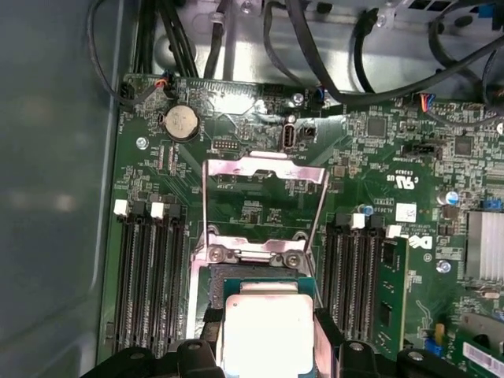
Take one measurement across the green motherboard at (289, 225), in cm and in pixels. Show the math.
Real span ≈ 22.6 cm
Opposite edges: (110, 218), (471, 233)
Apparent span = √((471 - 110)² + (233 - 218)²) = 361 px
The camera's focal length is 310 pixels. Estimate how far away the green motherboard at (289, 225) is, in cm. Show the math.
Distance = focal length · real span / apparent span = 310 · 22.6 / 361 = 19.4 cm
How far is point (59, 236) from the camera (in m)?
0.143
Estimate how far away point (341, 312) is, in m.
0.190
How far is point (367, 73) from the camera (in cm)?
21.3
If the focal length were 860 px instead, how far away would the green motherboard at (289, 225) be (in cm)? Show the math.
Distance = focal length · real span / apparent span = 860 · 22.6 / 361 = 53.8 cm
